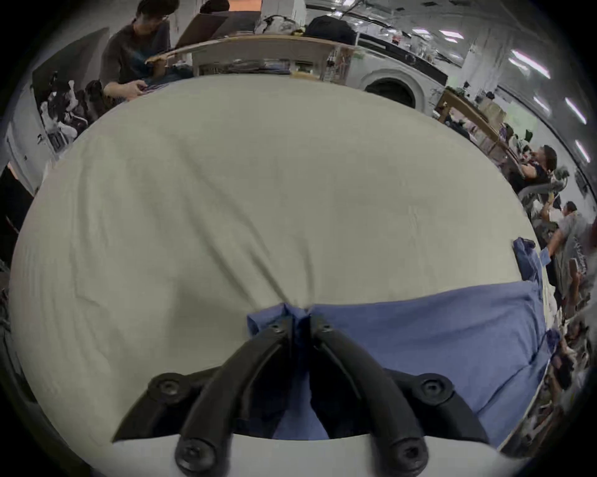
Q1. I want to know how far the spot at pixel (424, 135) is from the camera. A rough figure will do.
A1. Approximately 0.32 metres.

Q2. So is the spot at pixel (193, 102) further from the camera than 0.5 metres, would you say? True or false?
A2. False.

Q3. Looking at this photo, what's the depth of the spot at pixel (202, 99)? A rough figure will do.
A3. Its depth is about 0.26 metres.

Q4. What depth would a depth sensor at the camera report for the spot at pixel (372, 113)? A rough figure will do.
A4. I'd say 0.31 metres.

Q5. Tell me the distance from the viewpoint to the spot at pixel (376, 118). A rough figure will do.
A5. The depth is 0.29 metres.

